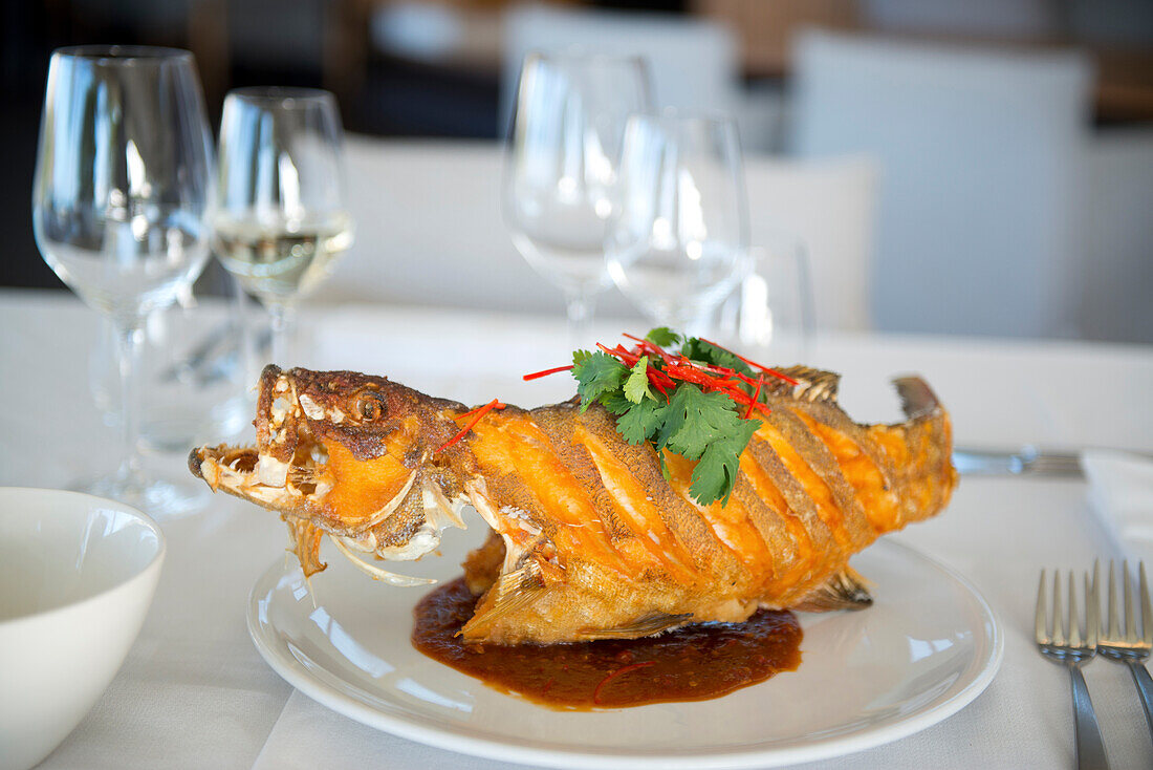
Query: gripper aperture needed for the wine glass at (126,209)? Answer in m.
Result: 0.081 m.
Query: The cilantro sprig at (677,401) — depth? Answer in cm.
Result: 66.0 cm.
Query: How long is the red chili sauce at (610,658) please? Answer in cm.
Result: 14.5 cm.
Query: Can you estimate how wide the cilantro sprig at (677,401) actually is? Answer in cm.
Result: 5.0 cm.
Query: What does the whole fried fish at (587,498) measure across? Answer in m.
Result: 0.087 m.
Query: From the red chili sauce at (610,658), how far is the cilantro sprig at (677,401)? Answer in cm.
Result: 10.1 cm.
